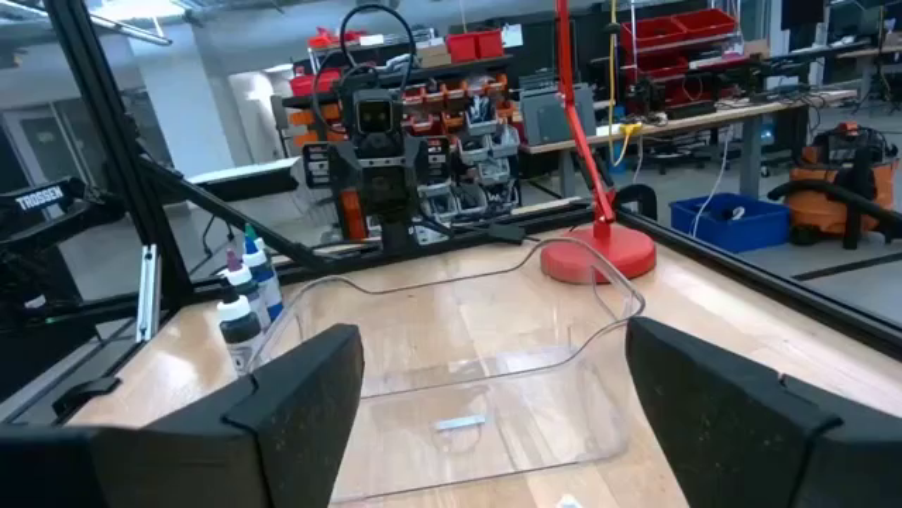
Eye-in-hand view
In the left-right direction, how far is the white cap at (233, 311) from the fingers? Use centimetres.
left 22
By how much should the gripper move forward to bring its tips level with the white cap at (233, 311)? Use centimetres. Leave out the unit.
29
